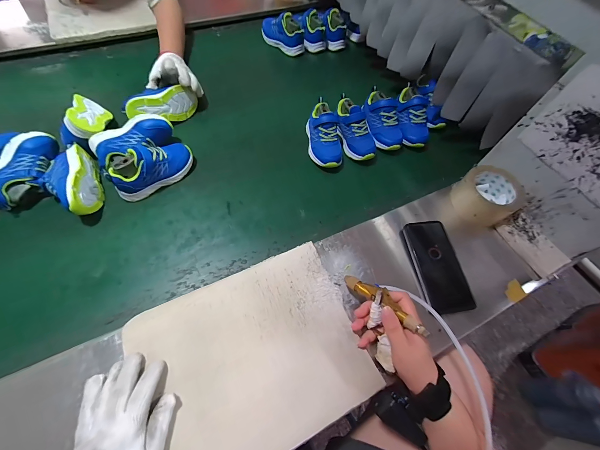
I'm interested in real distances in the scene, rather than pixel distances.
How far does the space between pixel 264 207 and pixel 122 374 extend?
0.335 metres

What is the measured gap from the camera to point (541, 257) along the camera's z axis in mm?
483

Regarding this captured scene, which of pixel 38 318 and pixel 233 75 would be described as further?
pixel 233 75

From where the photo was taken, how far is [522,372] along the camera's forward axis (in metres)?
0.986

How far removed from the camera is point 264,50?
2.588ft

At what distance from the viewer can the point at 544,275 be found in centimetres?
47.3

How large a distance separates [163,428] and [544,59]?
73.1cm

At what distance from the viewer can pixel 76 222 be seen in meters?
0.490

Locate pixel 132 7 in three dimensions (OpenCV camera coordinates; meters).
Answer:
(-0.468, -0.606, 0.753)

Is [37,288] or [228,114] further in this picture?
[228,114]

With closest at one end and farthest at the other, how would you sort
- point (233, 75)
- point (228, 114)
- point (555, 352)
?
1. point (228, 114)
2. point (233, 75)
3. point (555, 352)

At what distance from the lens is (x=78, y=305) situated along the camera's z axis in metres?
0.425

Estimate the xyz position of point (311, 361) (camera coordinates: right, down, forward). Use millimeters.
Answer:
(17, 191, 378)

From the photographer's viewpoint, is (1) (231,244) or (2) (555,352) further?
(2) (555,352)

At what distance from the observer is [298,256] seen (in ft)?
1.480

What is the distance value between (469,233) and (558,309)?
92.5cm

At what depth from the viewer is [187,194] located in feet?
1.756

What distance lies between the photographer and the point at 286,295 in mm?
419

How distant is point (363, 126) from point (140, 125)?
453 mm

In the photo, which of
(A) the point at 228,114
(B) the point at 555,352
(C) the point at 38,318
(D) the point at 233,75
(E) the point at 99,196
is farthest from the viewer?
(B) the point at 555,352

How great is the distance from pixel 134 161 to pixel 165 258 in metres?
0.182

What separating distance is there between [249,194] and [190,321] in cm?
25.9

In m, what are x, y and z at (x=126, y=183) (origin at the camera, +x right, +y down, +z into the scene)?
(-0.309, -0.073, 0.482)
